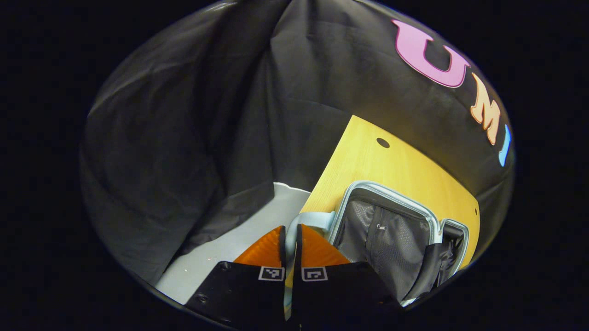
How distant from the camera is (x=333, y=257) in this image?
78mm

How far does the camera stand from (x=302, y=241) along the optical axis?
0.330ft

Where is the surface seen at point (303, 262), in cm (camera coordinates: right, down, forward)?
(0.6, 6.6, 7.3)

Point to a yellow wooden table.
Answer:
[391,165]

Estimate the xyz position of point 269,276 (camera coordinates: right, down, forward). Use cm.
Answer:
(-1.2, 6.2, 5.3)

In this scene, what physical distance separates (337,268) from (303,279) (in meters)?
0.020

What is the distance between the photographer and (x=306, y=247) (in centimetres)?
9.2

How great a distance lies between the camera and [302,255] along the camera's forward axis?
0.267 feet

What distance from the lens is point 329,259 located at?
7.6 centimetres

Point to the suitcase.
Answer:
(391, 215)

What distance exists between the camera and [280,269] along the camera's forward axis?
0.200 ft

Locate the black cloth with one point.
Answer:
[183, 138]

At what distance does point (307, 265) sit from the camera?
0.069m

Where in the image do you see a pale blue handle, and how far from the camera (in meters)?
[318,221], 0.147 meters

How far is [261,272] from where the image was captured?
0.183 feet
